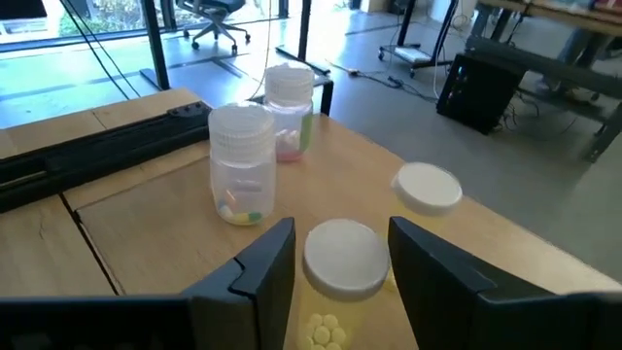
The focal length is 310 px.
- Quick one: depth of the white-capped pale yellow bottle? Give it in cm. No need to be exact. Leave out the unit.
= 9
